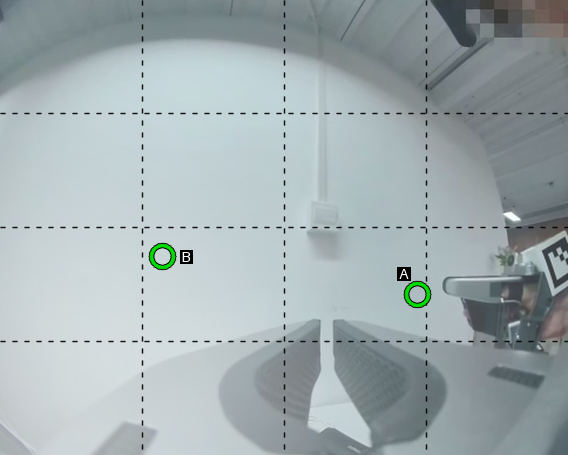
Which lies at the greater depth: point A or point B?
Point A.
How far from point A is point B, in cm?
About 85.4 cm.
